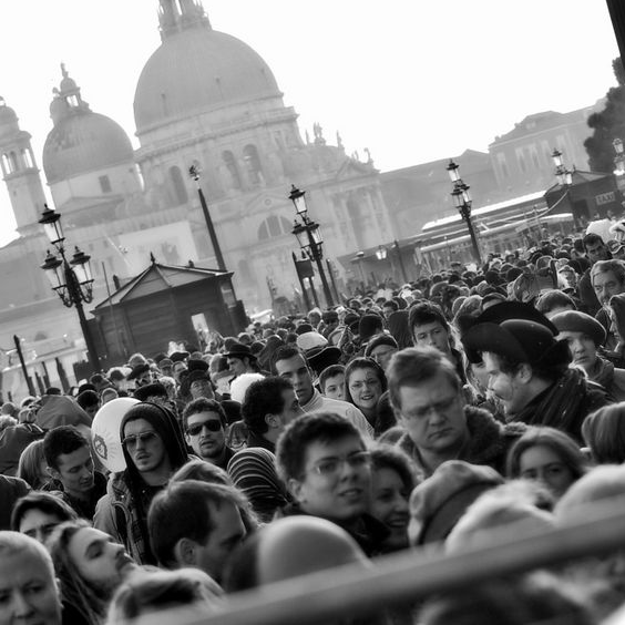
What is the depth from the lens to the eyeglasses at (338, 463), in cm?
484.0
